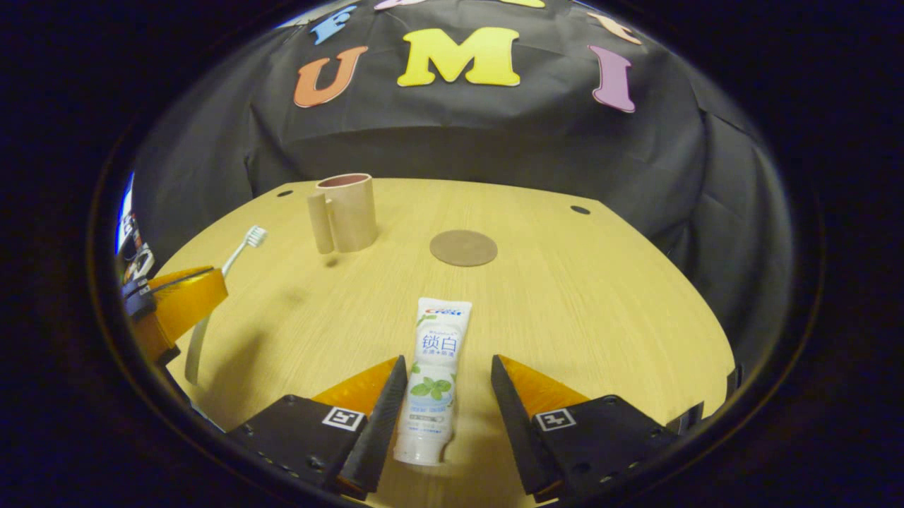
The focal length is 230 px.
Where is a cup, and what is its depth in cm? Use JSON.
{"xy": [345, 212], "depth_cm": 26.2}
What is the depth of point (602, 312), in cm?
21.4
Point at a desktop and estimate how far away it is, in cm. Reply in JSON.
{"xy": [600, 303], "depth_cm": 22.8}
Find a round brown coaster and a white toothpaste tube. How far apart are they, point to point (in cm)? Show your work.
Round brown coaster: at (463, 248), depth ≈ 31.6 cm
White toothpaste tube: at (433, 367), depth ≈ 14.3 cm
Gap across the image ≈ 10.7 cm
Depth gap = 31.6 - 14.3 = 17.3 cm
Distance = √(gap across the image² + depth gap²) = √(10.7² + 17.3²) = 20.3 cm
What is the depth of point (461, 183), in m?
0.624
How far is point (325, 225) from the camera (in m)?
0.234
